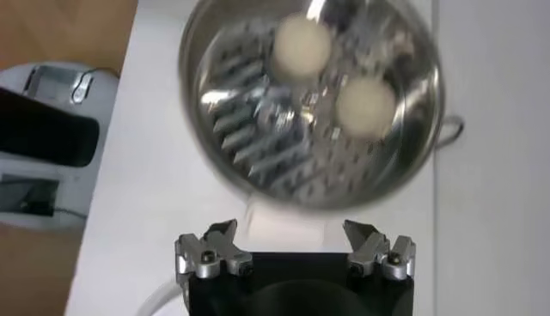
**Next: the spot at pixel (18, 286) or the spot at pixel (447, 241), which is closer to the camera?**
the spot at pixel (447, 241)

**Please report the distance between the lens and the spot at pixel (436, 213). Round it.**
0.52 metres

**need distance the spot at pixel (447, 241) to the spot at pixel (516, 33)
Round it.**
0.50 metres

